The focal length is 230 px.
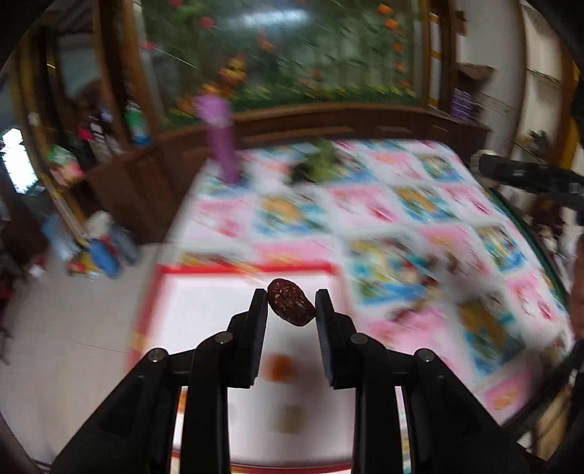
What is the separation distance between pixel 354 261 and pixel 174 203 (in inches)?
57.28

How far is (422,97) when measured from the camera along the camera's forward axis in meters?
1.052

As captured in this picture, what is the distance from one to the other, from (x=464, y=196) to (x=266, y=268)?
19.14 inches

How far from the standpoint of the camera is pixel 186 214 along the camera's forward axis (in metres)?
0.429

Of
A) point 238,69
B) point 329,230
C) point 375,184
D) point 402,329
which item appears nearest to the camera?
point 402,329

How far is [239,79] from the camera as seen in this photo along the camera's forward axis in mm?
977

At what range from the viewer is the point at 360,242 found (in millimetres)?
346

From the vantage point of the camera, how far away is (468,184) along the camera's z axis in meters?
0.443

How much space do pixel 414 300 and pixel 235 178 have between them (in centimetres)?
44.4

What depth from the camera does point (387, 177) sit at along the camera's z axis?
0.479 meters

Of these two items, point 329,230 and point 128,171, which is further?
point 128,171

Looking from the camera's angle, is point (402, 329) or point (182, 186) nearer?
point (402, 329)

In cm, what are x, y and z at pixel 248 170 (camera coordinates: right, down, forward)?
(-10.7, -18.1, 55.3)

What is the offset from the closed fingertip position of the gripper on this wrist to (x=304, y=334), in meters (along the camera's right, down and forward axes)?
(0.018, 0.076, 0.118)

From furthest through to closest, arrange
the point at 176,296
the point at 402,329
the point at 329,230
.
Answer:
1. the point at 329,230
2. the point at 176,296
3. the point at 402,329

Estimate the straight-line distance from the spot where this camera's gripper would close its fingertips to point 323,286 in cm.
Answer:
17.4

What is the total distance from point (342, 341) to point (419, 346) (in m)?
0.217

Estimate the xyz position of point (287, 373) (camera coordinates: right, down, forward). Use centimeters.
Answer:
(-0.2, 14.5, 21.3)

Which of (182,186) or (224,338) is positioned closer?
(224,338)

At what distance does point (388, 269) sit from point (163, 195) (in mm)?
1462

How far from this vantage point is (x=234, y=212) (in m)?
0.434

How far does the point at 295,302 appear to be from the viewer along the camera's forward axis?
115mm

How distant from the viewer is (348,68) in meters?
1.006

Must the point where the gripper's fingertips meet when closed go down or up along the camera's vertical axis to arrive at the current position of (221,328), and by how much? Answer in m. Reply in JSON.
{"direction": "down", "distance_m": 0.075}

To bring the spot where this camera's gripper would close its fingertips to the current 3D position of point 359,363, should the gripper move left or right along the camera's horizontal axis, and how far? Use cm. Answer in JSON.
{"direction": "right", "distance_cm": 2.4}

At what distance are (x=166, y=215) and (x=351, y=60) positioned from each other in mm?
1575

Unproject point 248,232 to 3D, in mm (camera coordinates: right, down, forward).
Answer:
(-73, -14, 388)
